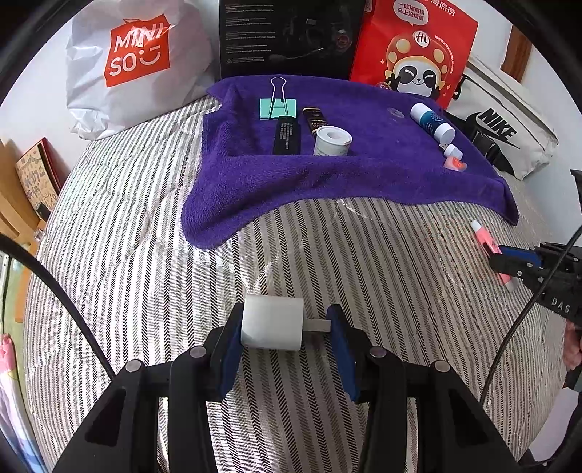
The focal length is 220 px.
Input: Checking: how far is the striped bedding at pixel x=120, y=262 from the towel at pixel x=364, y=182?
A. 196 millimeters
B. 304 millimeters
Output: A.
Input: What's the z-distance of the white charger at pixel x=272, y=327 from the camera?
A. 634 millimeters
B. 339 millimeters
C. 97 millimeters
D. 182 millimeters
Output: C.
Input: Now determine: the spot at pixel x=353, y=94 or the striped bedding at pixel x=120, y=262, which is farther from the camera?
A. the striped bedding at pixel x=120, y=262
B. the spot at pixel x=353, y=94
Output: B.
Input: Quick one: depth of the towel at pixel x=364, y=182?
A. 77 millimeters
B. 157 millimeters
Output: B.
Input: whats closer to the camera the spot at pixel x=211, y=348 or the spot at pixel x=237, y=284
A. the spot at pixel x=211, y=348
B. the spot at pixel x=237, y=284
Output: A.
